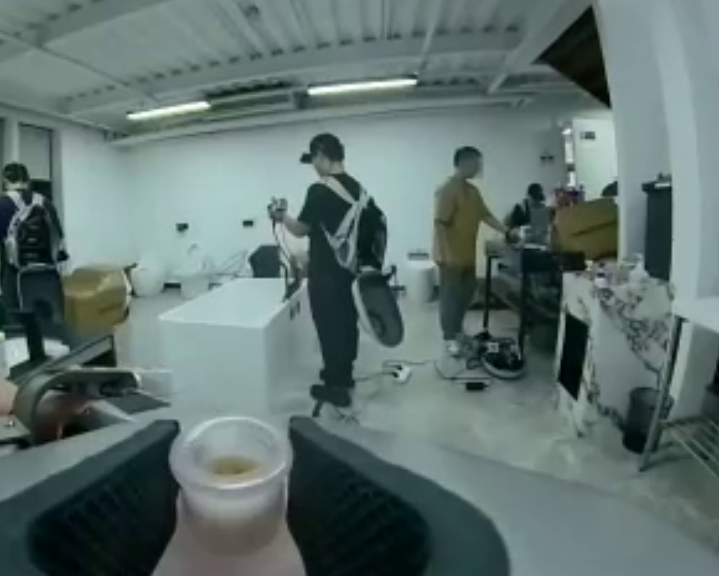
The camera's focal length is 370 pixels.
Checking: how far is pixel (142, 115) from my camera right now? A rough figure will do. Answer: approx. 395 centimeters
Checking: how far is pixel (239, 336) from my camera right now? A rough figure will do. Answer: approx. 214 centimeters
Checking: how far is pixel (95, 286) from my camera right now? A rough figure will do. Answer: approx. 338 centimeters
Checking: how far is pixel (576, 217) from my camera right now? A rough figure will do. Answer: approx. 308 centimeters
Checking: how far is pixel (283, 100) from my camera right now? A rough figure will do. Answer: approx. 446 centimeters
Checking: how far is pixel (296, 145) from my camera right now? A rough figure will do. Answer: approx. 475 centimeters
